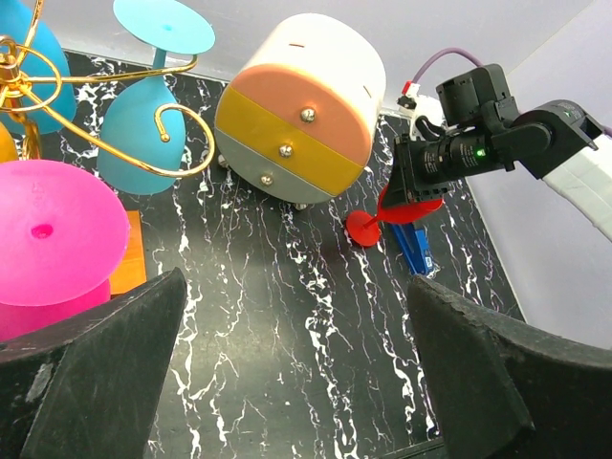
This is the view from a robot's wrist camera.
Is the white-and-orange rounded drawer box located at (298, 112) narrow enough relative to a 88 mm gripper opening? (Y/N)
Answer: N
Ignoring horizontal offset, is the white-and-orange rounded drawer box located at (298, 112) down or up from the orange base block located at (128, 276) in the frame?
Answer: up
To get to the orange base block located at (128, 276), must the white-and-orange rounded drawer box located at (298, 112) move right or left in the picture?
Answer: left
